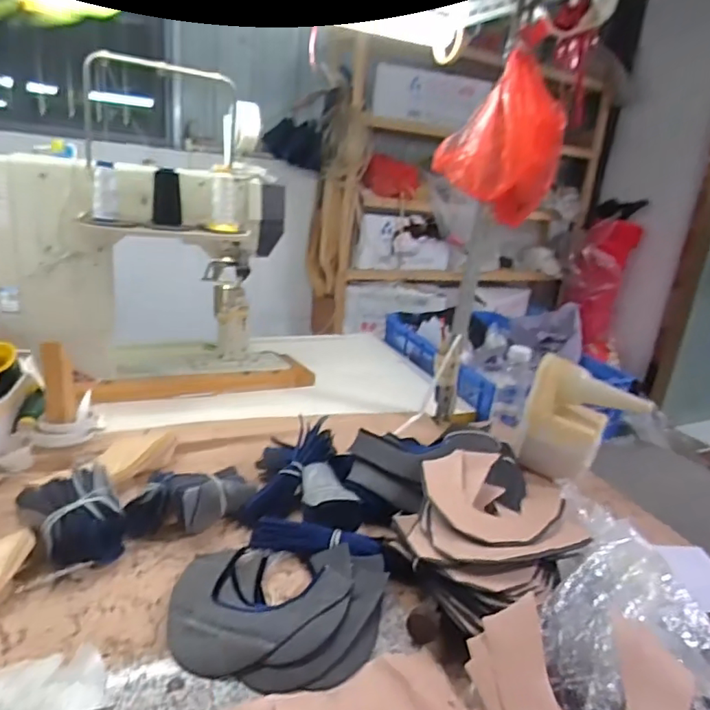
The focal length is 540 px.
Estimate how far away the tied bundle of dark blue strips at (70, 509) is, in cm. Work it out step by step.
Edges: (74, 469), (110, 562)
Actual span: about 12.6 cm
Apparent span = sqrt((110 - 74)^2 + (562 - 469)^2) = 100 px
Distance = focal length * actual span / apparent span = 540 * 12.6 / 100 = 68.0 cm
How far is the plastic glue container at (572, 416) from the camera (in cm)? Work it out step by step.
Edges: (542, 358), (651, 413)
Actual span: about 21.4 cm
Apparent span = sqrt((651 - 542)^2 + (413 - 358)^2) = 122 px
Distance = focal length * actual span / apparent span = 540 * 21.4 / 122 = 94.7 cm
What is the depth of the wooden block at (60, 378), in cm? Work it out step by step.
Edges: (55, 342), (62, 424)
Actual span: about 13.0 cm
Apparent span = sqrt((62 - 55)^2 + (424 - 342)^2) = 82 px
Distance = focal length * actual span / apparent span = 540 * 13.0 / 82 = 85.6 cm
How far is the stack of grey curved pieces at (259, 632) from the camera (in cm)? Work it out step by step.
Edges: (166, 618), (380, 618)
Actual span: about 24.2 cm
Apparent span = 380 - 166 = 214 px
Distance = focal length * actual span / apparent span = 540 * 24.2 / 214 = 61.1 cm
